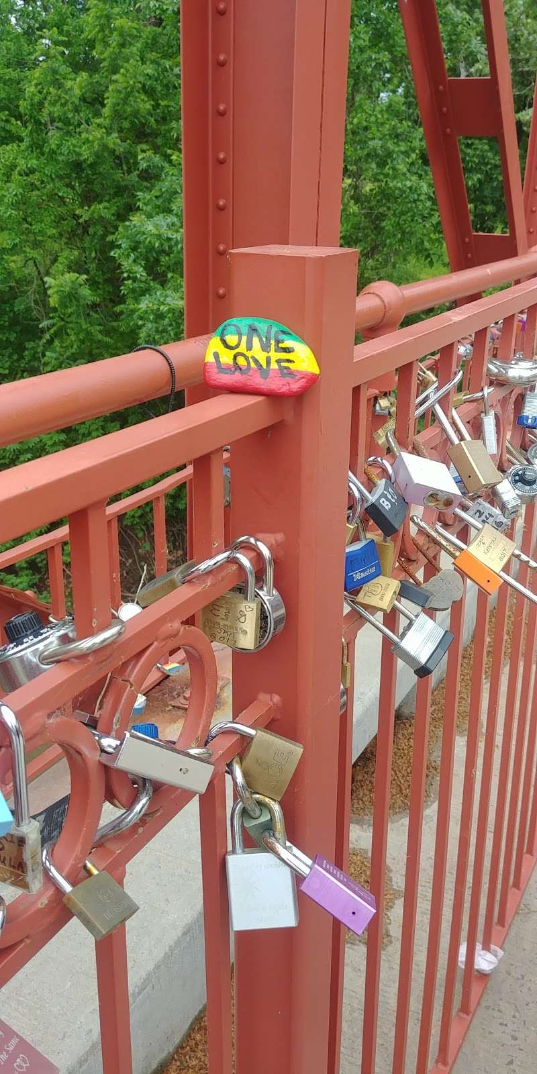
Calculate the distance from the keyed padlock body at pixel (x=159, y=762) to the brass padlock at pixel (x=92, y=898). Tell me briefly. Estimated: 0.08 meters.
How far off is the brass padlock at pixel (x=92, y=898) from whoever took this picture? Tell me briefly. Around 0.75 meters.
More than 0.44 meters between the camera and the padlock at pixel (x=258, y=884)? yep
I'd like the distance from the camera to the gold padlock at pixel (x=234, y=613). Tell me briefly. Around 0.86 meters.
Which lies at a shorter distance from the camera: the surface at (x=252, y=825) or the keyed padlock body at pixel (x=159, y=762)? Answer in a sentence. It's the keyed padlock body at pixel (x=159, y=762).
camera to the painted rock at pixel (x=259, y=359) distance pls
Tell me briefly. Approximately 0.83 meters.
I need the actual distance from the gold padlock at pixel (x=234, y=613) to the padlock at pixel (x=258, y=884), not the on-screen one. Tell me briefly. Around 0.18 meters.
